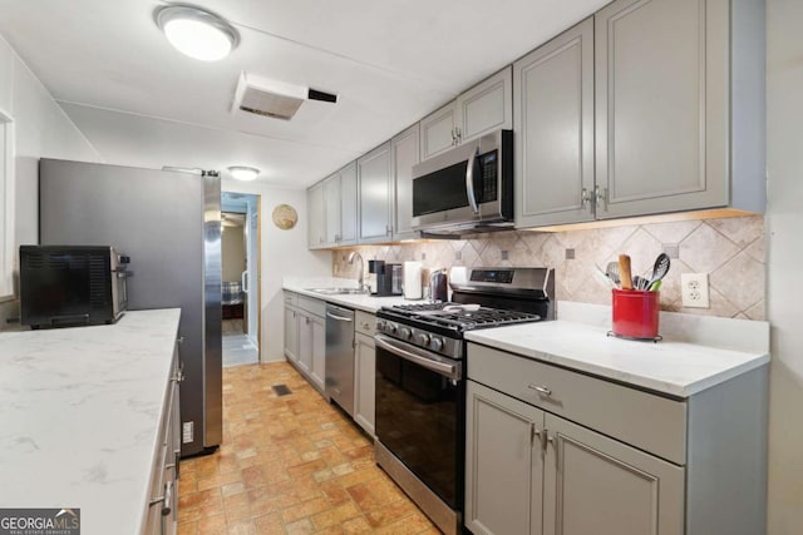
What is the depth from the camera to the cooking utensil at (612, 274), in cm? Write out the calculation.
Edge pixels: (613, 261), (615, 287)
Real span parallel to the image plane: about 11.5 cm
Apparent span = sqrt((615 - 613)^2 + (287 - 261)^2) = 26 px
Focal length: about 360 px
Distance from the camera = focal length * real span / apparent span = 360 * 11.5 / 26 = 159.2 cm
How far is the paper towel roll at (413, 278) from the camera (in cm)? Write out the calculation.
Edge pixels: (412, 261), (412, 300)
Real span parallel to the image plane: about 30.2 cm
Apparent span = 300 - 261 = 39 px
Distance from the camera = focal length * real span / apparent span = 360 * 30.2 / 39 = 278.8 cm
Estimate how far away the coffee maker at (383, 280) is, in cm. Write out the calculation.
Edge pixels: (381, 260), (381, 296)
Real span parallel to the image plane: about 31.9 cm
Apparent span = 296 - 260 = 36 px
Distance from the camera = focal length * real span / apparent span = 360 * 31.9 / 36 = 319.0 cm
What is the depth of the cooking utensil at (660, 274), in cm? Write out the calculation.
Edge pixels: (666, 253), (653, 290)
Real span parallel to the image plane: about 14.7 cm
Apparent span = sqrt((666 - 653)^2 + (290 - 253)^2) = 39 px
Distance from the camera = focal length * real span / apparent span = 360 * 14.7 / 39 = 135.7 cm
